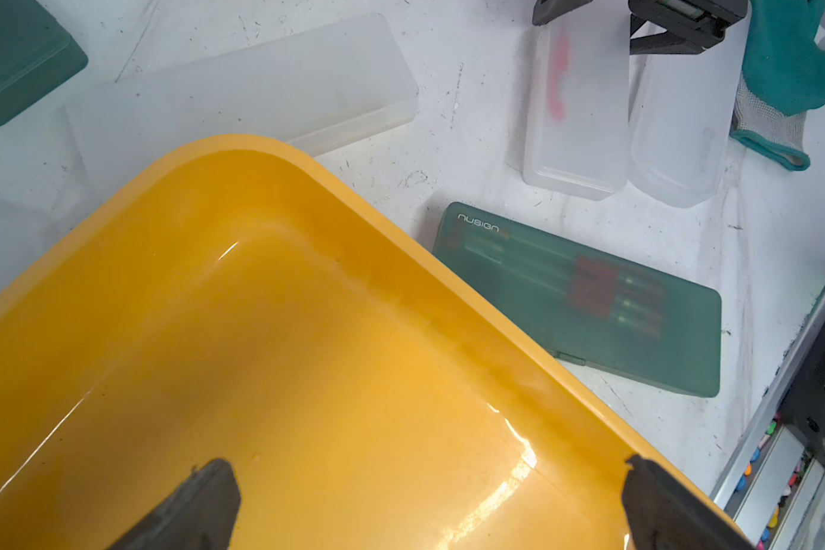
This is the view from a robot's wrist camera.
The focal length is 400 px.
Q: How far is the yellow tray at pixel column 234, row 321 in front of your fingers, counting only the direction they point? In millimeters, please.
A: 128mm more.
Q: How far does the hand have to reach forward to get level with the dark green case at pixel column 616, row 316? In millimeters, please.
A: About 153mm, forward only.
Q: Which way must you shift to be aligned with the yellow tray at pixel column 234, row 321: left or right?
A: Left, judging by the image.
